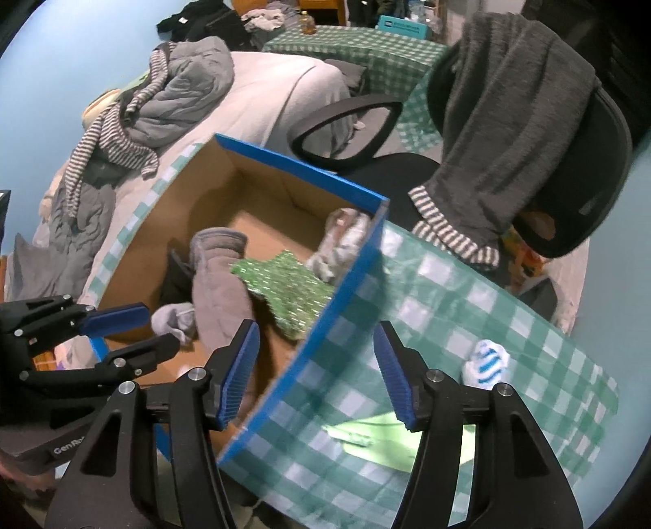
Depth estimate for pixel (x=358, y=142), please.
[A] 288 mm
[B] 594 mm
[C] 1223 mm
[C] 1223 mm
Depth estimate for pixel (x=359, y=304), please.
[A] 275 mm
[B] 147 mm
[A] 275 mm
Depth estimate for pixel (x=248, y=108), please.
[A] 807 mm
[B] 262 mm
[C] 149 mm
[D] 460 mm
[A] 807 mm
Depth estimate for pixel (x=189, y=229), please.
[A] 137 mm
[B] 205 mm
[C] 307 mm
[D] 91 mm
[C] 307 mm
